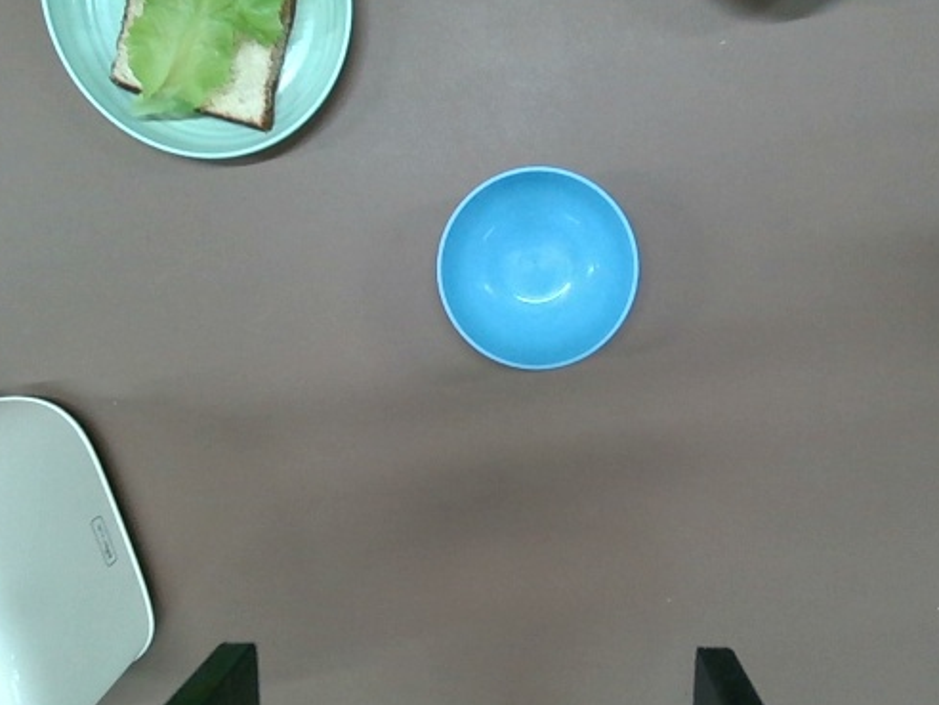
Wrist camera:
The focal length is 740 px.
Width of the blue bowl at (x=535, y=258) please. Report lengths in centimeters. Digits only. 13.5
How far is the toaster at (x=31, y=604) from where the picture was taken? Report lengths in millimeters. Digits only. 472
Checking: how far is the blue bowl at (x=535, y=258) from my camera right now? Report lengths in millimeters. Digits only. 536
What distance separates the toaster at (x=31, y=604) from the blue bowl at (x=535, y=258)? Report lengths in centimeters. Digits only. 40.4
